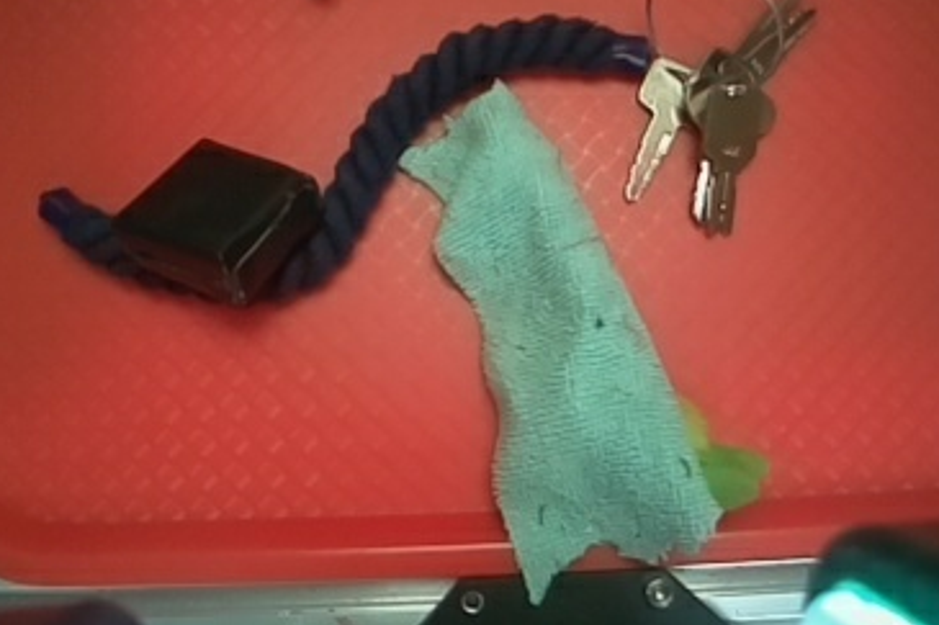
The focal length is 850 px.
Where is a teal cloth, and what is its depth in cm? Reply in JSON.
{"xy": [598, 459], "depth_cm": 24.5}
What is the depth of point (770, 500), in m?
0.284
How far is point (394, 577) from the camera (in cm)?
27.3
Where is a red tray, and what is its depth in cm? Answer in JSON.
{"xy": [893, 330], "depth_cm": 29.1}
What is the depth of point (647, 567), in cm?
26.9
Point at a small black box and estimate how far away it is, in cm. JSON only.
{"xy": [225, 214], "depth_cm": 24.9}
